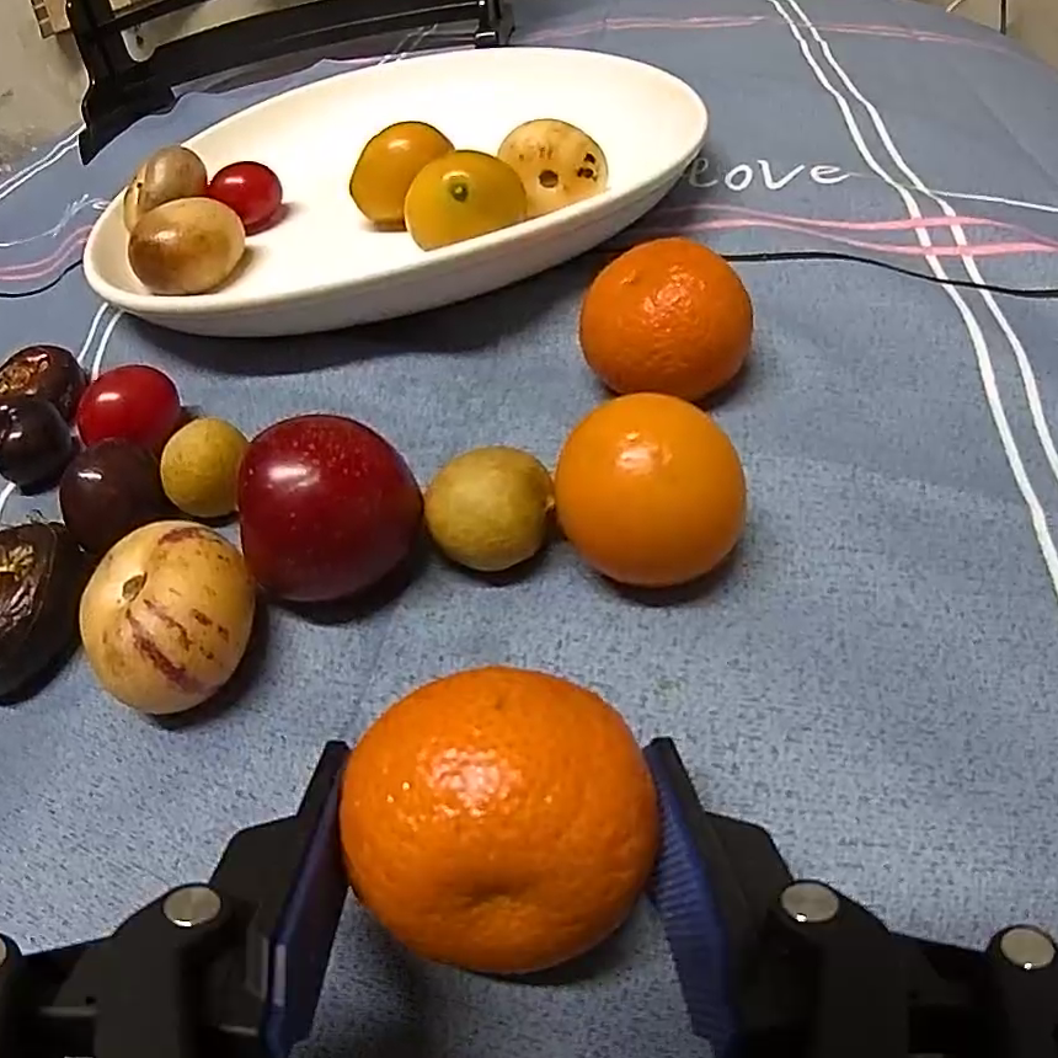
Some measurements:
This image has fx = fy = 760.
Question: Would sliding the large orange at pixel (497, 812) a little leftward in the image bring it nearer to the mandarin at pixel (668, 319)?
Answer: no

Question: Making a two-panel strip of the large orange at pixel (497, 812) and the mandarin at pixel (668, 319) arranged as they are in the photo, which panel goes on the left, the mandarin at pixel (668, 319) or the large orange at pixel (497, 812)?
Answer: the large orange

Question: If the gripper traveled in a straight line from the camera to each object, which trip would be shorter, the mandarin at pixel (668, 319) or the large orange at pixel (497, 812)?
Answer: the large orange

